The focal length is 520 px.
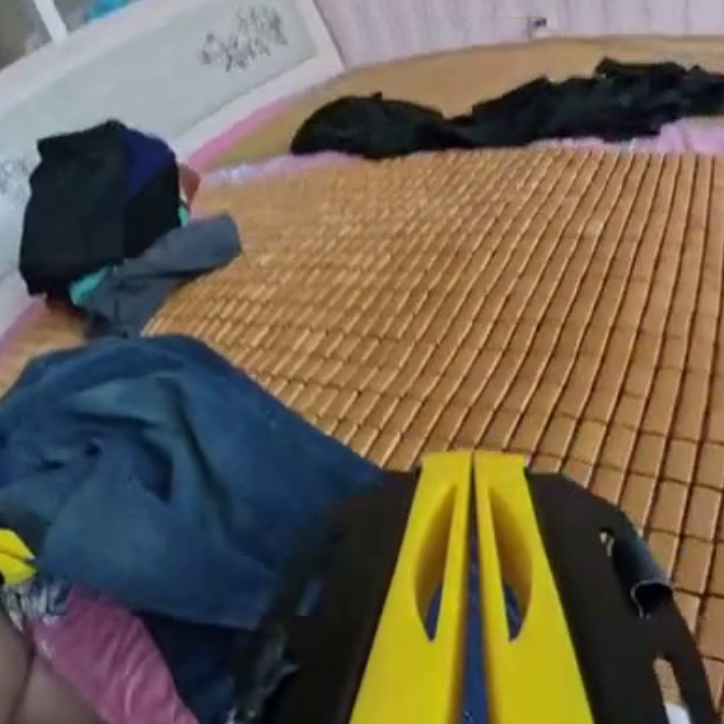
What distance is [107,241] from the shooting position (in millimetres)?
853

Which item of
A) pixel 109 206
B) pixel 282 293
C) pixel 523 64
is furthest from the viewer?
pixel 523 64

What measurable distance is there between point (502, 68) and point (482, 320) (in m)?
1.006

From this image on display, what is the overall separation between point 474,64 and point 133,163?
91.6cm

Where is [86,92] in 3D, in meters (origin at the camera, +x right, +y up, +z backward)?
(-0.749, 0.723, -1.246)

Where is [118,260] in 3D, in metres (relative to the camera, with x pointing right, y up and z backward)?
(-0.413, 0.178, -0.856)

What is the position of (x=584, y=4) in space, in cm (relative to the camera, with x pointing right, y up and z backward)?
(60.7, 112.9, -133.1)

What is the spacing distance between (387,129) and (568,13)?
0.953 metres

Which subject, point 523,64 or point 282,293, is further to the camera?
point 523,64

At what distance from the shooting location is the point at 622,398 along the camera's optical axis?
37.9cm

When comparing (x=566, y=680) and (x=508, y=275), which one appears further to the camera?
(x=508, y=275)

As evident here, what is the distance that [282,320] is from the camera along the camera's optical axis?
0.650 metres

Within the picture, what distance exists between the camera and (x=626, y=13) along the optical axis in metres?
1.276

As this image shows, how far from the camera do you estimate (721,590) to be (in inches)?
9.63

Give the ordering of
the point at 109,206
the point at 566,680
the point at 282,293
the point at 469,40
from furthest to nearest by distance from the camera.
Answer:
the point at 469,40 > the point at 109,206 > the point at 282,293 > the point at 566,680

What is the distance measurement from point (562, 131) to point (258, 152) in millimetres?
791

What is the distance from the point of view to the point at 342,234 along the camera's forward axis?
76.3 cm

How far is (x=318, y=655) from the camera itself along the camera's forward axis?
69 mm

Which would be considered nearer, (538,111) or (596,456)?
(596,456)

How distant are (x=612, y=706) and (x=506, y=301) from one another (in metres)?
0.494

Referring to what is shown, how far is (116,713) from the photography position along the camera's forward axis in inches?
14.29

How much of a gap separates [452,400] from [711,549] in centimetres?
24.4

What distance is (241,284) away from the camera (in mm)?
765
